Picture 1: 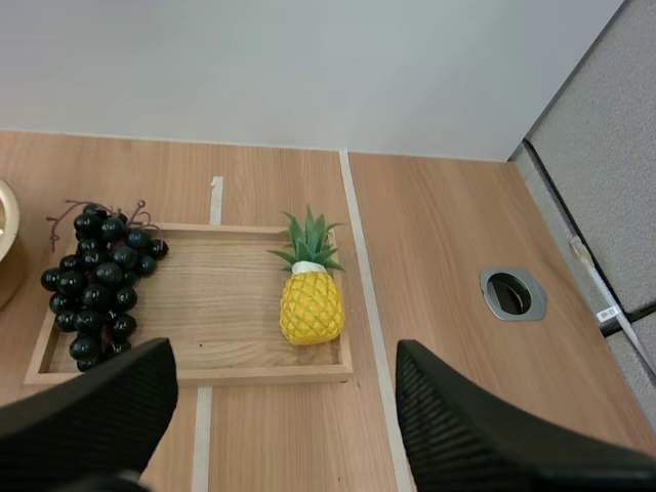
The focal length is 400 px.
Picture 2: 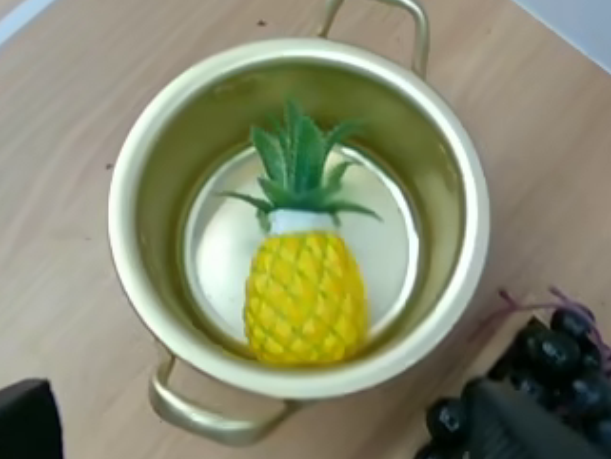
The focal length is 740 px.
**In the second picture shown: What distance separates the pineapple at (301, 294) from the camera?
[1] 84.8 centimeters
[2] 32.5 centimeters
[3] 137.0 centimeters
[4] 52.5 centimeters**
[2] 32.5 centimeters

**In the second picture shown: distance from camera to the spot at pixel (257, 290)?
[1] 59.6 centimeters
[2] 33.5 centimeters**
[2] 33.5 centimeters

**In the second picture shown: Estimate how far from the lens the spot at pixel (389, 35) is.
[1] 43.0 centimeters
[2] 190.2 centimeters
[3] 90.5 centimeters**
[1] 43.0 centimeters

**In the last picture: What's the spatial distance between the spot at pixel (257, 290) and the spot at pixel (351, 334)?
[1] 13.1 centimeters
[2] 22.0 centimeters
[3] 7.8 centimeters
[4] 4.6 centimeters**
[4] 4.6 centimeters

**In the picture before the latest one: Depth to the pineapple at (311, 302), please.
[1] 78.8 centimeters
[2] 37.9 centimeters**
[2] 37.9 centimeters

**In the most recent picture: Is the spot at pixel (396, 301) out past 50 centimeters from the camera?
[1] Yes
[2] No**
[2] No

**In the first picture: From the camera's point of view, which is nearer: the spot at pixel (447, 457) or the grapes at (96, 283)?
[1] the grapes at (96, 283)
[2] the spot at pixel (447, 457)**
[2] the spot at pixel (447, 457)

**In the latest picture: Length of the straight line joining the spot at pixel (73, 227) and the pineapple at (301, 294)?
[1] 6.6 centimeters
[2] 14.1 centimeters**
[2] 14.1 centimeters

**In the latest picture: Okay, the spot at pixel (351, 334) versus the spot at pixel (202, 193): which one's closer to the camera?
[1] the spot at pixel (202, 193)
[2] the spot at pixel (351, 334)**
[2] the spot at pixel (351, 334)

